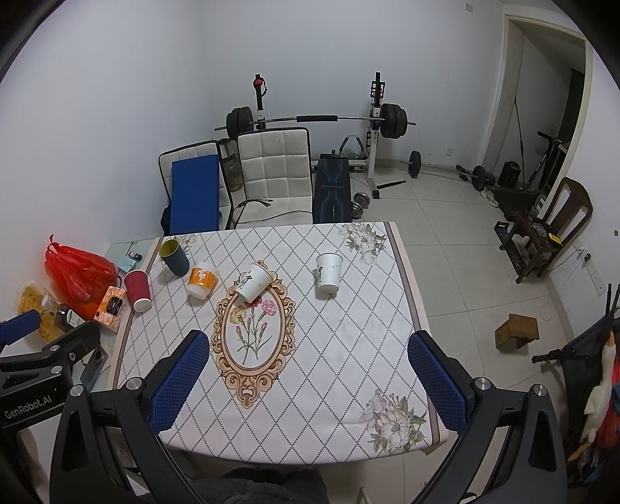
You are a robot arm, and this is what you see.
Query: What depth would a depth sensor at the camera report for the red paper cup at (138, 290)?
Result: 58.4 centimetres
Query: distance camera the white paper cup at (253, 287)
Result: 59.5 centimetres
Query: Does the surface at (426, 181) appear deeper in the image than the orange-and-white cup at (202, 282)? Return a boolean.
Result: true
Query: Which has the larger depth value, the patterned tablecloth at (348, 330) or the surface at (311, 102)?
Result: the surface at (311, 102)
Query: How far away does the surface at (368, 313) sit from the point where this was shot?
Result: 59.1 centimetres
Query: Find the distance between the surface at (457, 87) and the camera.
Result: 156.9 centimetres
